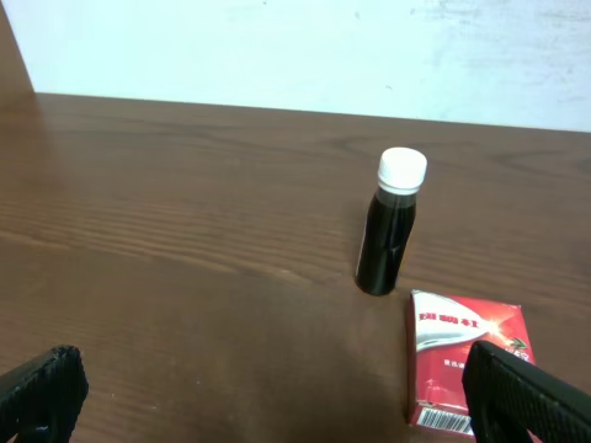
(1) From the camera's view, which way would the bottle at column 403, row 161 have to be slid to move it toward the gripper, left or right?
[A] left
[B] right
Solution: [A]
(2) Turn this picture through a half turn: is the red box at column 452, row 320 then on the right or left of it?
[A] left
[B] right
Solution: [A]
